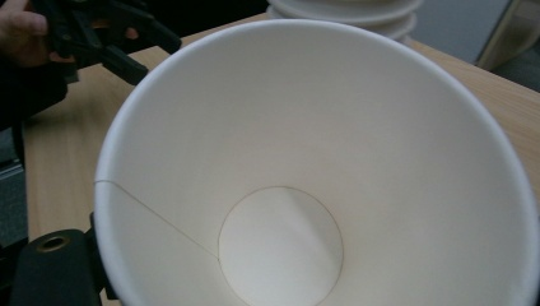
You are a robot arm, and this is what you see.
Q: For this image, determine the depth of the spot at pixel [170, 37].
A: Somewhere near 12.9 in.
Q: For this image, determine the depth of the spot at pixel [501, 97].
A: Somewhere near 14.6 in.
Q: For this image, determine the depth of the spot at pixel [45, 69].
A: Somewhere near 12.1 in.
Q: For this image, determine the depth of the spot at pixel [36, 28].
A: Somewhere near 10.1 in.
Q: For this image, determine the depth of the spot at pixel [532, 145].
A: Somewhere near 12.2 in.
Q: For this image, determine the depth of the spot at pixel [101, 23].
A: Somewhere near 11.9 in.
